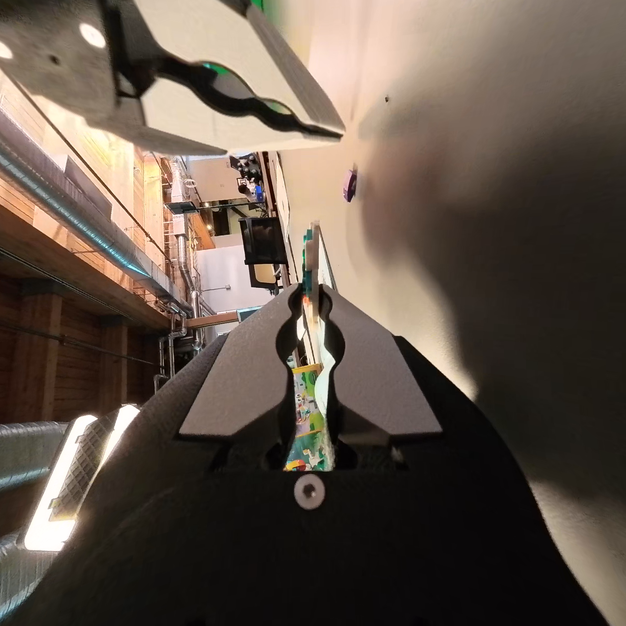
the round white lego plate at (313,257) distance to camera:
0.12 m
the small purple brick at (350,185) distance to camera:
0.16 m
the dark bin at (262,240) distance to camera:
2.31 m
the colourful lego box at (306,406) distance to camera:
0.43 m
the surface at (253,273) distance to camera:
2.86 m
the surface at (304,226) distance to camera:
0.38 m
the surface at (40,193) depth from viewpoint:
2.36 m
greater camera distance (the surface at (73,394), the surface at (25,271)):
the surface at (73,394)
